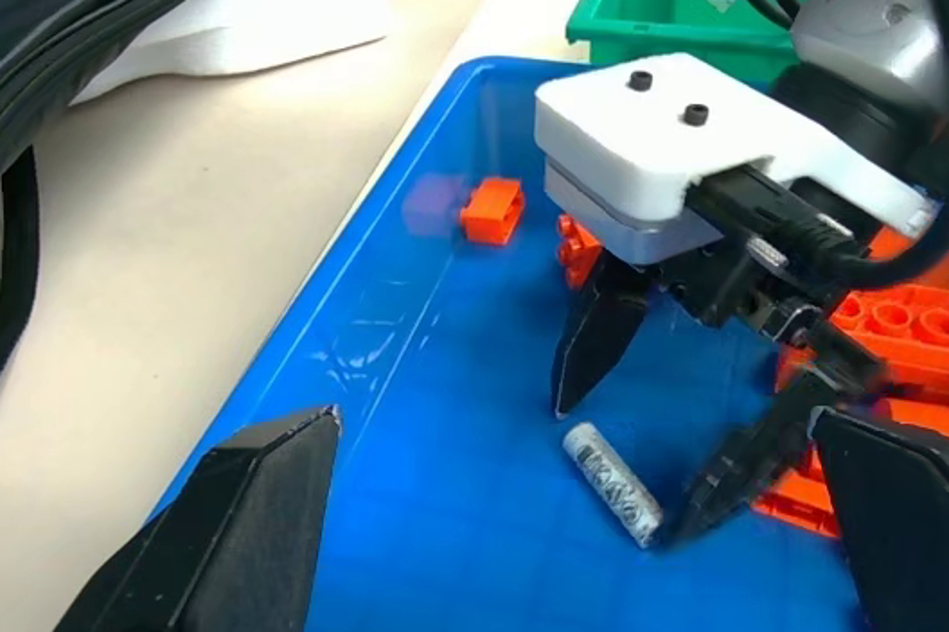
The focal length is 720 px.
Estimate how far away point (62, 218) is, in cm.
35.5
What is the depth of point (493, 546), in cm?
22.7
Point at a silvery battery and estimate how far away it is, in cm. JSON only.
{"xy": [613, 487], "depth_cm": 23.0}
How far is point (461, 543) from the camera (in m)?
0.23
